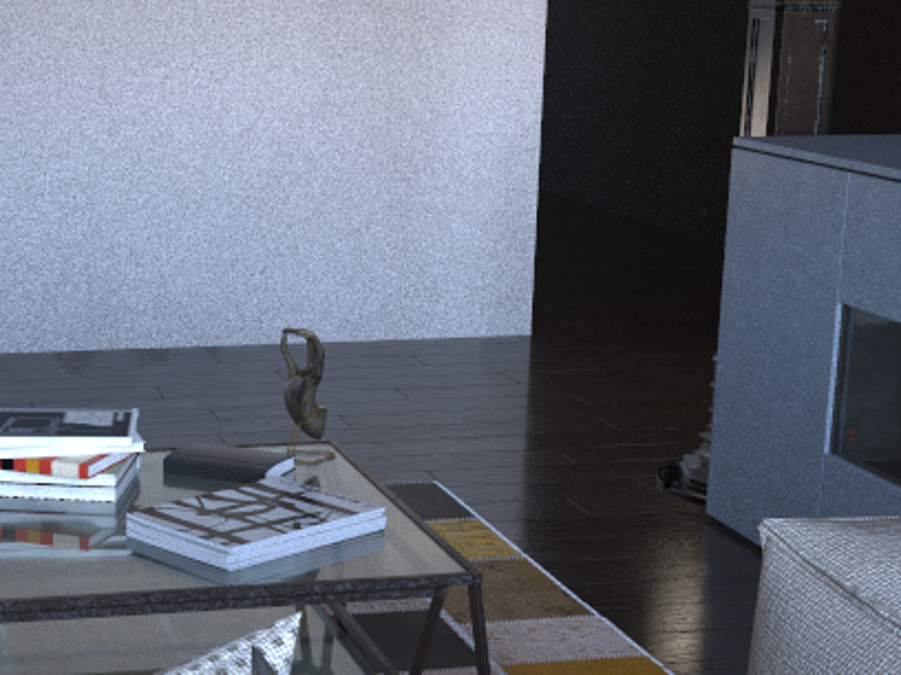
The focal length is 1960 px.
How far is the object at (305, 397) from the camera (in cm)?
320.4
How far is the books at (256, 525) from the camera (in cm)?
281.1
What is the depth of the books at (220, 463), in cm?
314.8
